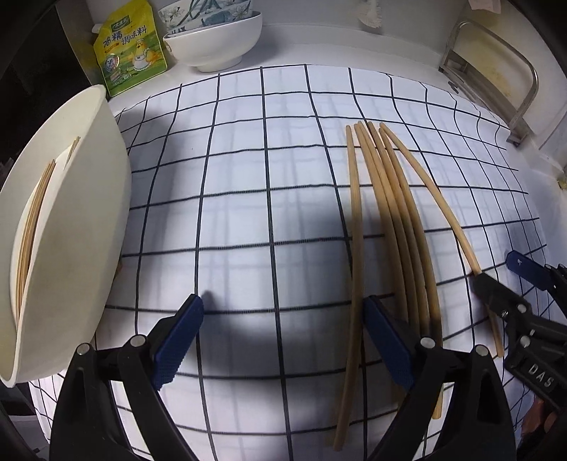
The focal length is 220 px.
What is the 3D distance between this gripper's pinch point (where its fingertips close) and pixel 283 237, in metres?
0.04

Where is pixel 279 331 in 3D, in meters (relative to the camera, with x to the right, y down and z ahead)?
(-0.002, 0.052, 0.112)

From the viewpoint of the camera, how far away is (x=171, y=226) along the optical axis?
136 millimetres

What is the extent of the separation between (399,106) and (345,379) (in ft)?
0.84

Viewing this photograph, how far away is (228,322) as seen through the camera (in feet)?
0.37

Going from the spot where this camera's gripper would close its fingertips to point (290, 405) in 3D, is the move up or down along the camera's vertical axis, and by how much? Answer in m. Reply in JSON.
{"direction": "down", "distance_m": 0.060}

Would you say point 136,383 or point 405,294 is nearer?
point 136,383

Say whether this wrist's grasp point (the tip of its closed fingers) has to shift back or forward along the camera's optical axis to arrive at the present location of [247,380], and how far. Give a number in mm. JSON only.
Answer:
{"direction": "back", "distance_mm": 29}

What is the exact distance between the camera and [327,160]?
0.507 ft

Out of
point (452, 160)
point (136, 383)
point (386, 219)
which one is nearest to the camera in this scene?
point (136, 383)

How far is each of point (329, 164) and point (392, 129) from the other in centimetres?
8.8

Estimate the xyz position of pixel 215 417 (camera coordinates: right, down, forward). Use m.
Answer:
(-0.040, 0.106, 0.090)

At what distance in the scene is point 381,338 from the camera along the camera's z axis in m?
0.09

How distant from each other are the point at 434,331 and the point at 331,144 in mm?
158

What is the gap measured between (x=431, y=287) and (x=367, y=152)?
0.367ft

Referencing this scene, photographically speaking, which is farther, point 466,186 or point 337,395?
point 466,186

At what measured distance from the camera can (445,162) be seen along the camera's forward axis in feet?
0.52

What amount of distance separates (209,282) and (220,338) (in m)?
0.03

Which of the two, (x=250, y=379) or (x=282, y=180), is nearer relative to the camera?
(x=250, y=379)

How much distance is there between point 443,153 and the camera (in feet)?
0.53

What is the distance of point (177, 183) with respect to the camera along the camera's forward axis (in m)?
0.15

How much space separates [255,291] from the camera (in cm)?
12.1

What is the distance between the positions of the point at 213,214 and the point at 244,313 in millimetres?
67

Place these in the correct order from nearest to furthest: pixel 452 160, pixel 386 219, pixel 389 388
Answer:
pixel 389 388 < pixel 386 219 < pixel 452 160

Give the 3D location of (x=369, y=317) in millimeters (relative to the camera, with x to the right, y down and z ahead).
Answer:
(45, 41, 101)

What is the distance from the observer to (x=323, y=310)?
116mm

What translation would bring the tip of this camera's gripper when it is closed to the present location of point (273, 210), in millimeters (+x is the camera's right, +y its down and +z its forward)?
(-6, -52, 8)
